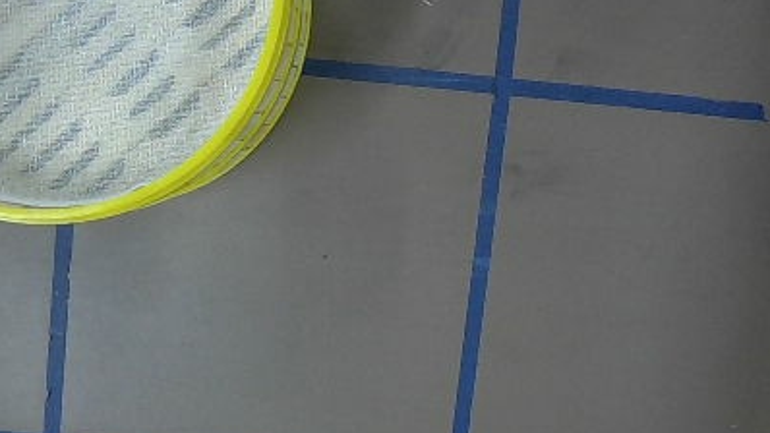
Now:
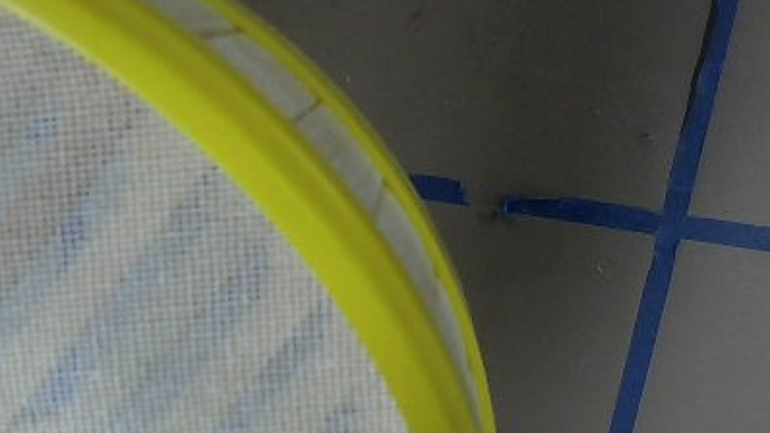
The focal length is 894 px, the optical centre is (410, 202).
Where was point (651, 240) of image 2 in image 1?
out of view
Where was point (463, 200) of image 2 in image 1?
[764, 117]
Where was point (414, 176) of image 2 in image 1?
[732, 103]
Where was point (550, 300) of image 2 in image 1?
out of view
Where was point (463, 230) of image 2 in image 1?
[764, 139]
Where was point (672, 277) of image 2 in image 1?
out of view
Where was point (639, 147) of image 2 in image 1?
out of view
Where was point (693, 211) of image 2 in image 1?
out of view
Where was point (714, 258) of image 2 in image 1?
out of view
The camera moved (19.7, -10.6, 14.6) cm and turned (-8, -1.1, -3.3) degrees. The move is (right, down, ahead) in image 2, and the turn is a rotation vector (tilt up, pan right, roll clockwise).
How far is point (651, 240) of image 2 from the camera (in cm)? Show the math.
In image 1: out of view, so can't triangulate
Depth by eye: about 35.6 cm
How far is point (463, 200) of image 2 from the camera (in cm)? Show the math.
In image 1: (764, 117)
Lens distortion: small
Without the rotation = (764, 117) rotated by (8, 1.1, 3.3) degrees = (800, 9)
Shift in x = 800 - 463 = 337 px
Pixels from centre = 800 - 410 = 390 px
Depth = (focal length * move right - pixels from centre * move ahead) / shift = (894 * 19.7 - 390 * 14.6) / 337 = (17611.8 - 5694) / 337 = 11917.8 / 337 = 35.4 cm
